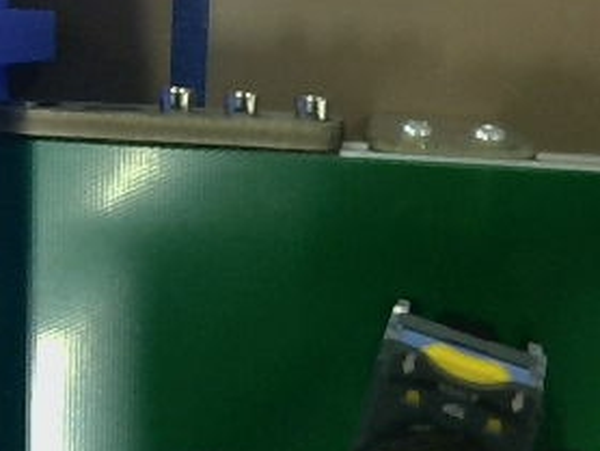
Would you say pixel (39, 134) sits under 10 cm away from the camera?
no

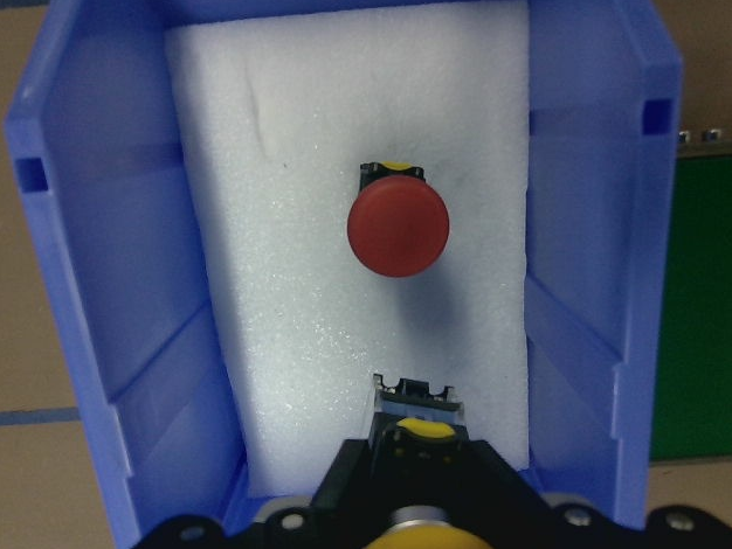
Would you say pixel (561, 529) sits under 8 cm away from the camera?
no

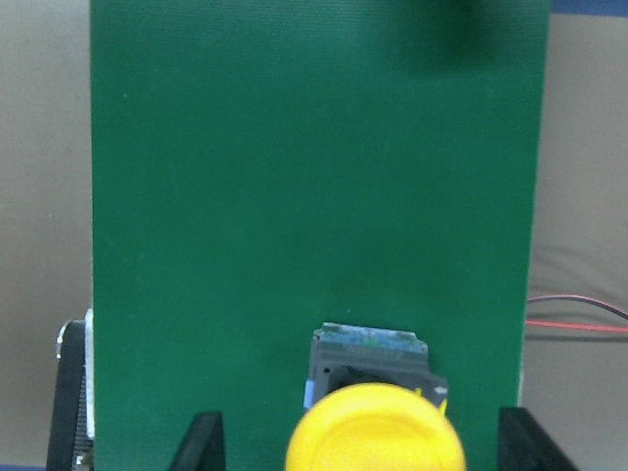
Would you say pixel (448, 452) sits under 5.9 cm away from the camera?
no

